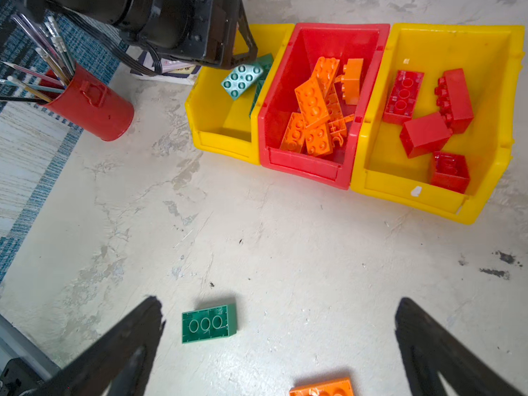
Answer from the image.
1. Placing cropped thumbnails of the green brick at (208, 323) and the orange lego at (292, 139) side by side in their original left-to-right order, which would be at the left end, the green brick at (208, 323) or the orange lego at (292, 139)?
The green brick.
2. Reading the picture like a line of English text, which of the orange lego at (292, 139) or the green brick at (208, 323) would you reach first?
The green brick.
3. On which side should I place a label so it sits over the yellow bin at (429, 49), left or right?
Right.
